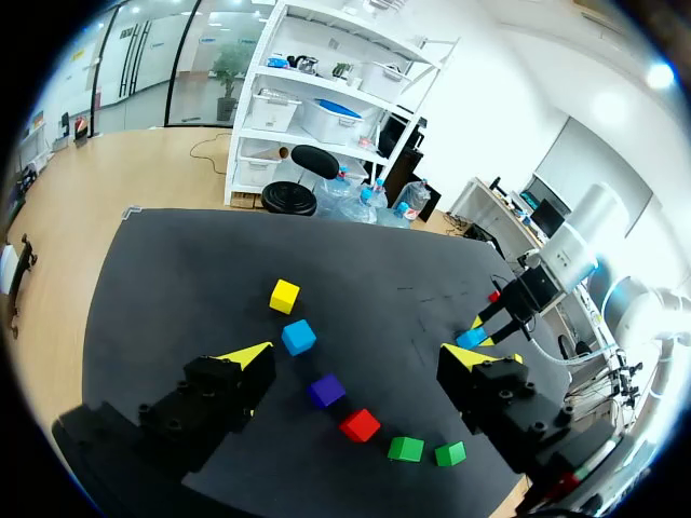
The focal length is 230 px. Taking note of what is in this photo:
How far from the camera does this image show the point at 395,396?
27.0cm

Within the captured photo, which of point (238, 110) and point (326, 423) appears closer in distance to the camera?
point (326, 423)

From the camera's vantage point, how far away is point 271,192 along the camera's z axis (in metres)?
1.111

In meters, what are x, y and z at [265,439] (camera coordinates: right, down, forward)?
(-0.096, 0.186, 0.172)

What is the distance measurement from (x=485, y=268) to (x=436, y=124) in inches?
72.97

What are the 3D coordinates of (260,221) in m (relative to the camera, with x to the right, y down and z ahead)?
(-0.174, -0.077, 0.386)

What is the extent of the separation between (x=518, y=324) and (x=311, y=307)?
34.6 cm

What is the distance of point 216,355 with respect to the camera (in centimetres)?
21.1

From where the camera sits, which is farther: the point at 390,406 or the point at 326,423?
the point at 390,406

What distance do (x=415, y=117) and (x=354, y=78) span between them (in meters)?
0.497

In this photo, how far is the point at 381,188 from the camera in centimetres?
149.4

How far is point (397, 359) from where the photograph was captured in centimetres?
31.3

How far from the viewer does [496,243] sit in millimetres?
2527

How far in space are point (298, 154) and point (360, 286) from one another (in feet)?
3.378

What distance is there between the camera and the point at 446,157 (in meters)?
2.144

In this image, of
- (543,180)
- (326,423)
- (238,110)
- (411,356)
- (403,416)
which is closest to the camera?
(326,423)

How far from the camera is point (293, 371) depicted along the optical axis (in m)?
0.243

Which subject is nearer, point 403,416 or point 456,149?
point 403,416

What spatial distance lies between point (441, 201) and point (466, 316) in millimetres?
2473

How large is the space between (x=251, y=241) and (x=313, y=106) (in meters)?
1.293

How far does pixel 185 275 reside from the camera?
251 mm

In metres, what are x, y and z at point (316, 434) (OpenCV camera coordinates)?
(-0.044, 0.191, 0.200)

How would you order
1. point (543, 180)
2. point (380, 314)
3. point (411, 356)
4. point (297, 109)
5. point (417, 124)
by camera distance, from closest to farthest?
point (411, 356)
point (380, 314)
point (297, 109)
point (417, 124)
point (543, 180)
